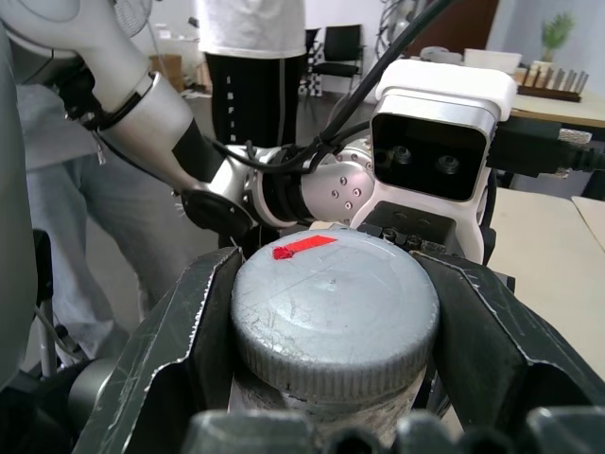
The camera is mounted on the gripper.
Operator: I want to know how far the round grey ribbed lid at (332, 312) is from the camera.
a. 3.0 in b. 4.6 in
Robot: a
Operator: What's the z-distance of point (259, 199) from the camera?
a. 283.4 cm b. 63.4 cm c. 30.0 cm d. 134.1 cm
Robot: c
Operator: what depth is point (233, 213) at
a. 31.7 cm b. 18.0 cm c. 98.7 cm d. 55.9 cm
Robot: a
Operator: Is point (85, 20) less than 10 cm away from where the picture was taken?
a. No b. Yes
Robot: a
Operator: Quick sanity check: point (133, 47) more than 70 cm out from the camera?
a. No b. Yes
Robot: a
